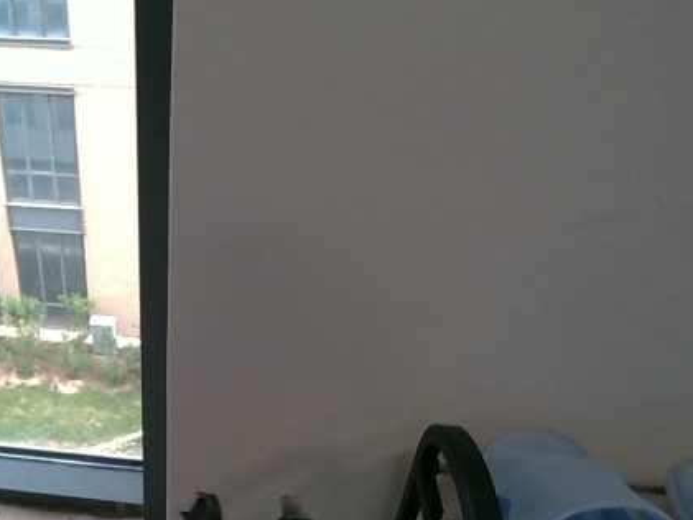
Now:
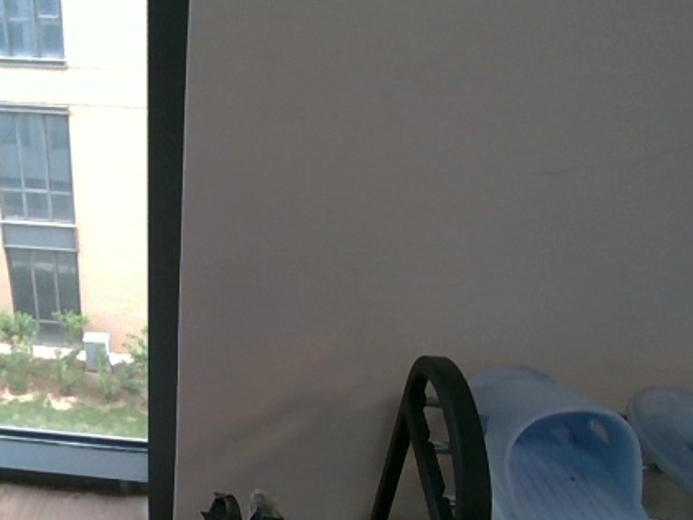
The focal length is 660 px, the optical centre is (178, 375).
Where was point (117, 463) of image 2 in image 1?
[113, 483]
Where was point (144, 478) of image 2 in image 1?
[140, 500]
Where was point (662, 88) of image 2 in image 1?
out of view
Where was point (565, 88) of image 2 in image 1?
[608, 128]
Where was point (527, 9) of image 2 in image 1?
[567, 39]
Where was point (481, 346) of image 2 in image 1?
[502, 405]
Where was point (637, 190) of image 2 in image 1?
[687, 241]
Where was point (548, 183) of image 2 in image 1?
[584, 233]
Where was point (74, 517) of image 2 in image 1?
out of view
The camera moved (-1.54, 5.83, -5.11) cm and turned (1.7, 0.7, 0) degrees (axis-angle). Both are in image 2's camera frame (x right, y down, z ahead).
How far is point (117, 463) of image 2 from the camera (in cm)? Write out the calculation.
In image 1: (113, 483)
Lens distortion: small
With the camera's turn undone = (113, 483) rotated by (-1.7, -0.7, 0) degrees = (104, 503)
Parallax in y = 503 − 463 = 40 px
Pixels from centre = 503 − 375 = 128 px
Depth = (focal length × move down − pixels from centre × move ahead) / parallax = (660 × 5.83 − 128 × (-5.11)) / 40 = (3847.8 − (-654.08)) / 40 = 4501.88 / 40 = 112.5 cm
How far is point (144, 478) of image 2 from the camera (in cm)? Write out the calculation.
In image 1: (140, 500)
Lens distortion: small
With the camera's turn undone = (140, 500) rotated by (-1.7, -0.7, 0) degrees = (132, 521)
Parallax in y = 521 − 478 = 43 px
Pixels from centre = 521 − 375 = 146 px
Depth = (focal length × move down − pixels from centre × move ahead) / parallax = (660 × 5.83 − 146 × (-5.11)) / 43 = (3847.8 − (-746.06)) / 43 = 4593.86 / 43 = 106.8 cm
